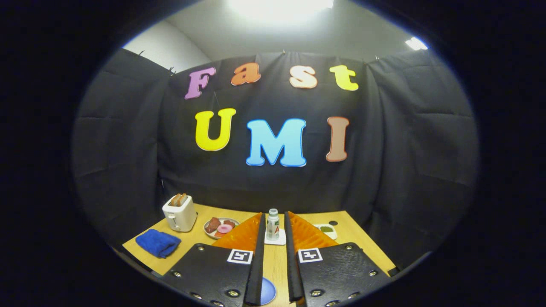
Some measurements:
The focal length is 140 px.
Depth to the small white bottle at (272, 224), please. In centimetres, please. 49.5 centimetres
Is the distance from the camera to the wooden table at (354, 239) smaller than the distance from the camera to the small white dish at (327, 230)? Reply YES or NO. YES
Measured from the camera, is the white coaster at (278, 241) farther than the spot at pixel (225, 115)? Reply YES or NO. NO
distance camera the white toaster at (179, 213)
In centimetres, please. 45.0 centimetres
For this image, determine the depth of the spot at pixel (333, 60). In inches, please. 25.9 inches
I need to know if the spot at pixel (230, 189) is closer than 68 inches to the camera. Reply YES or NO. YES
